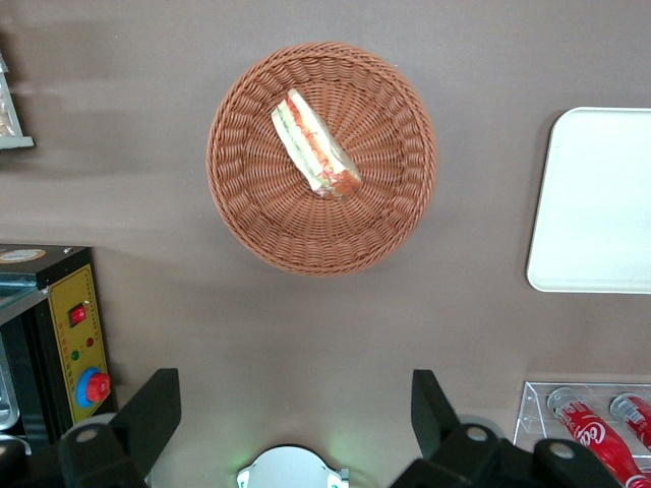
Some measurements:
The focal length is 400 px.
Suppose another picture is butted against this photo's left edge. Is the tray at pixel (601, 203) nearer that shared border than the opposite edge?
no
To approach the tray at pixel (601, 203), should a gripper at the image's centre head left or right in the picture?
right
